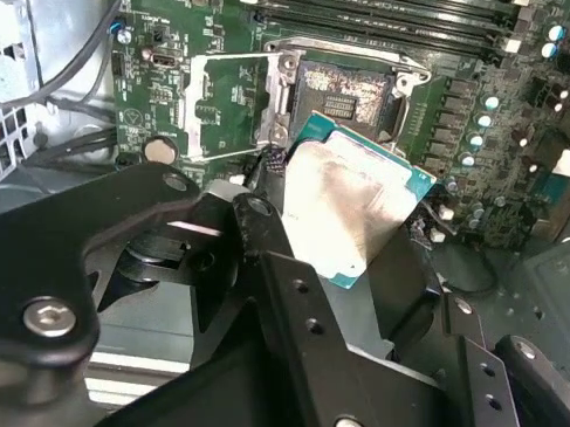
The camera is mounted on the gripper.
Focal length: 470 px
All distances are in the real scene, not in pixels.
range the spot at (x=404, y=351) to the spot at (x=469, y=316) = 2 centimeters
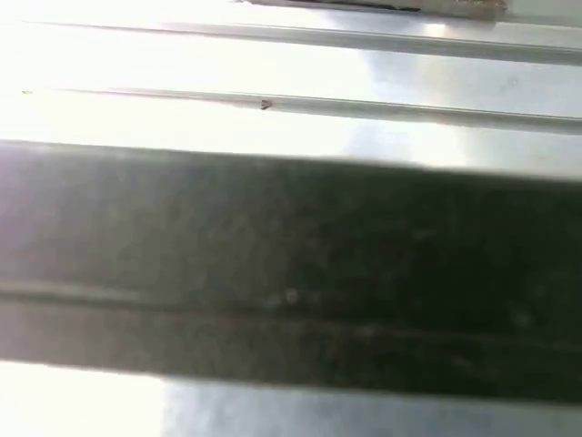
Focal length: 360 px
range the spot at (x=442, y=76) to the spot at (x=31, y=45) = 23 centimeters
